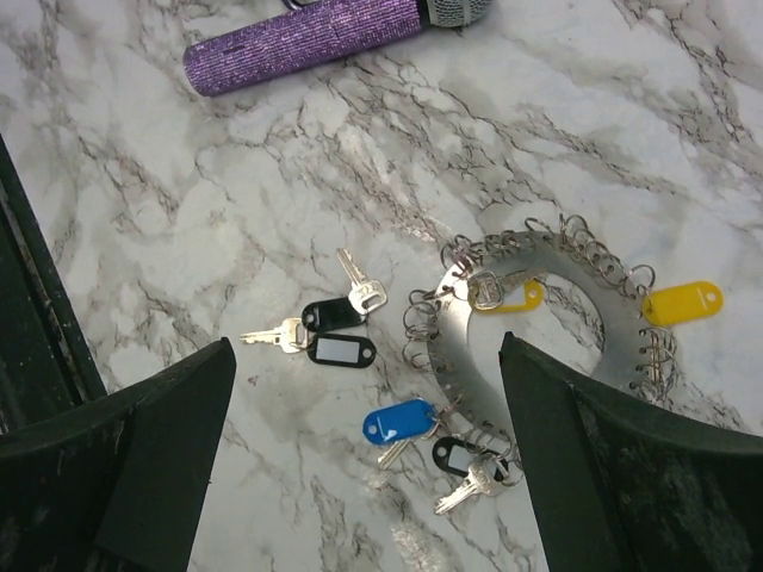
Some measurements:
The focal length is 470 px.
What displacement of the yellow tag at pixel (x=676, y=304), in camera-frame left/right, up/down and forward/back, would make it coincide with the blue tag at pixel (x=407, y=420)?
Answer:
Left: 168 millimetres, then down: 76 millimetres, then forward: 16 millimetres
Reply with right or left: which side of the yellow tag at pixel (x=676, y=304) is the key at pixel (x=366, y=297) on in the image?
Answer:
Left
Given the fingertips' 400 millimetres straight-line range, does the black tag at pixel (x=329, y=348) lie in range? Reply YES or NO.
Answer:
YES
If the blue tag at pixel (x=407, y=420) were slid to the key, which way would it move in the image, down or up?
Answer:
Up
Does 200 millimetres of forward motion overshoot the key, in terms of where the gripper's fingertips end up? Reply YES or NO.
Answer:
YES
